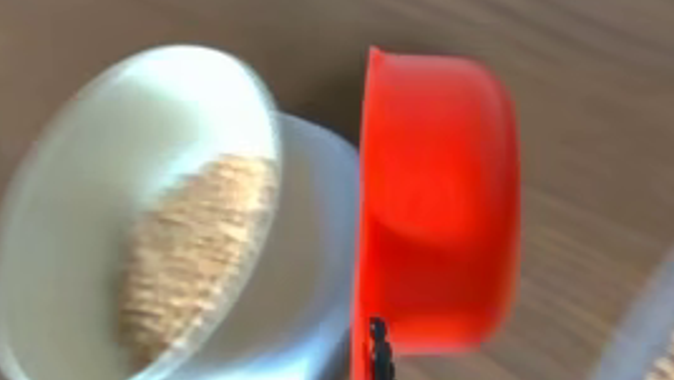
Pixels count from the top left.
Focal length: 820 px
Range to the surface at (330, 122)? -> around 45.7 centimetres
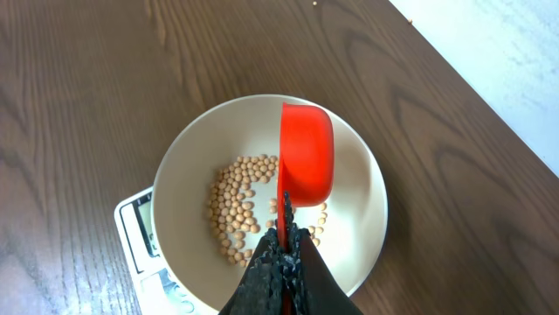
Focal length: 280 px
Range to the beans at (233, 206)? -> around 25.5 centimetres
